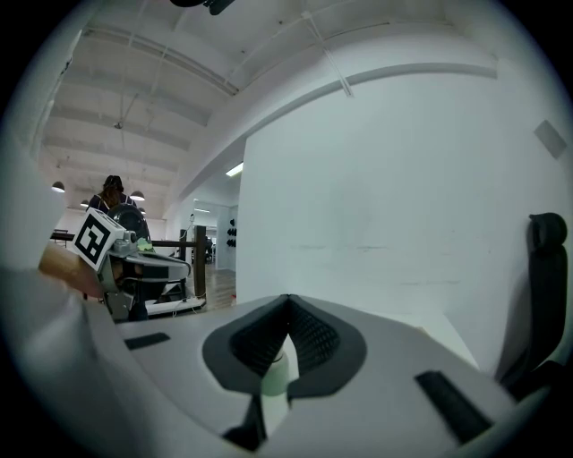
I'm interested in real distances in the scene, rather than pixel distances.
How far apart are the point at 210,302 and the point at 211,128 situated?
3185mm

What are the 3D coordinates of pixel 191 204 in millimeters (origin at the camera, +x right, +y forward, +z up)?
(-3155, 3739, 826)

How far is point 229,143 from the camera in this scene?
134.4 cm

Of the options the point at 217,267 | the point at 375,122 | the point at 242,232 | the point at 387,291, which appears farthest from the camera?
the point at 217,267

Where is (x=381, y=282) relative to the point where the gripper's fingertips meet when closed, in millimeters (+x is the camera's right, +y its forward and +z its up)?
(408, 391, -174)

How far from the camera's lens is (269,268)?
87.5 centimetres

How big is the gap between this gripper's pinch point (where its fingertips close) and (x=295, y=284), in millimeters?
696

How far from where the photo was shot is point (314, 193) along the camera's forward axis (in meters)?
0.73

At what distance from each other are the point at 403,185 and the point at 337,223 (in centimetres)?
35.0

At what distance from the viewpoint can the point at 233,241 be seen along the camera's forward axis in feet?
15.12

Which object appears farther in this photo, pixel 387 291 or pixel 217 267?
pixel 217 267

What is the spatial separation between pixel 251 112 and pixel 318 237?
1540mm

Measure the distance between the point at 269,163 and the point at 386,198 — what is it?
0.84 meters

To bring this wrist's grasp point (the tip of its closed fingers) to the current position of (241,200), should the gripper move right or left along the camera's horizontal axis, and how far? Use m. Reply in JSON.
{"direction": "left", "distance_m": 0.421}

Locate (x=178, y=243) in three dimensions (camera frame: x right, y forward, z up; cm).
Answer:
(-158.7, 161.2, -19.6)

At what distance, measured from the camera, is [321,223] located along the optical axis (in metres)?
0.69

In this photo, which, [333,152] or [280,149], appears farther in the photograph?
[280,149]

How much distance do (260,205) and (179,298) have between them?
7.074 feet

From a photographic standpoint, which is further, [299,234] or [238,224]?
[238,224]

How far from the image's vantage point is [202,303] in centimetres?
175.1

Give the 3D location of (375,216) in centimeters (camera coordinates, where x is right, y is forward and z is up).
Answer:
(38.5, 54.2, 6.3)

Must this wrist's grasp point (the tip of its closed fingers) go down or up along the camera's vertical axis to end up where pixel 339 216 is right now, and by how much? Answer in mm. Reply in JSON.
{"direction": "up", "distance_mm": 122}

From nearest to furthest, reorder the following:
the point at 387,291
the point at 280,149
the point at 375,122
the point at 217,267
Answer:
the point at 387,291 < the point at 375,122 < the point at 280,149 < the point at 217,267

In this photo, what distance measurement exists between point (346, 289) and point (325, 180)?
572 millimetres

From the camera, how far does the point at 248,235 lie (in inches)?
41.00

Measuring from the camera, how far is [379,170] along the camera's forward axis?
539mm

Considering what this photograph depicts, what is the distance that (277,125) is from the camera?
979mm
